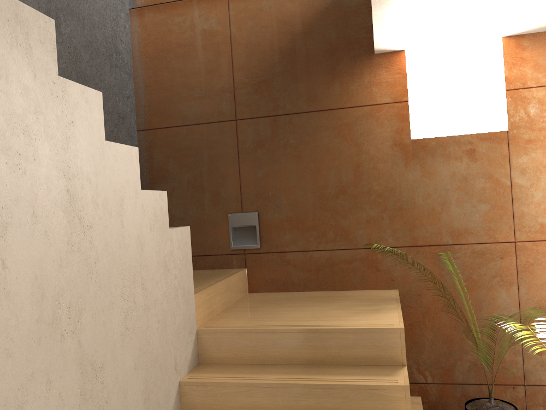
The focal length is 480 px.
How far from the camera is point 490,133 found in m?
3.13

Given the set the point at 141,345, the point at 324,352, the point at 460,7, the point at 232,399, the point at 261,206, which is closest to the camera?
the point at 141,345

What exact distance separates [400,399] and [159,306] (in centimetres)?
111

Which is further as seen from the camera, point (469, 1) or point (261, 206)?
point (261, 206)

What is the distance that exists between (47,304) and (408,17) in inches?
90.3

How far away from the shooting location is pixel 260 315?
275 cm

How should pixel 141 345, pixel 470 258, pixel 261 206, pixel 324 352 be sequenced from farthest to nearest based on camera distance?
pixel 261 206, pixel 470 258, pixel 324 352, pixel 141 345

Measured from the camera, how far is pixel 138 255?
1992mm

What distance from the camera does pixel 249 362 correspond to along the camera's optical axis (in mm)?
2470

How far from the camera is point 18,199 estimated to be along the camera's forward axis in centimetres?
136

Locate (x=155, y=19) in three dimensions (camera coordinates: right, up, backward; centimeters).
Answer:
(-89, 140, -365)

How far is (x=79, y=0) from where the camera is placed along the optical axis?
3074mm

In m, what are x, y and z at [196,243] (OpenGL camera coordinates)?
(-0.57, -0.29, -3.59)

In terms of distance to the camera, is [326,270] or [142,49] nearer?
[326,270]

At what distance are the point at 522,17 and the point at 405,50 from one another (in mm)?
717

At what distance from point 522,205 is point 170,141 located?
2469 millimetres

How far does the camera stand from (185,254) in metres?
2.45

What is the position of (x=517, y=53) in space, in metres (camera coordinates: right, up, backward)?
(1.56, 0.97, -3.09)

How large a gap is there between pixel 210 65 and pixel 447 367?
2665mm

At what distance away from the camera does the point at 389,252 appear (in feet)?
9.69

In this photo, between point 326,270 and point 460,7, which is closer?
point 460,7

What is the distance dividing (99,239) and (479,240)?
7.96ft

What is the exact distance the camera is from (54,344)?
1.46 meters
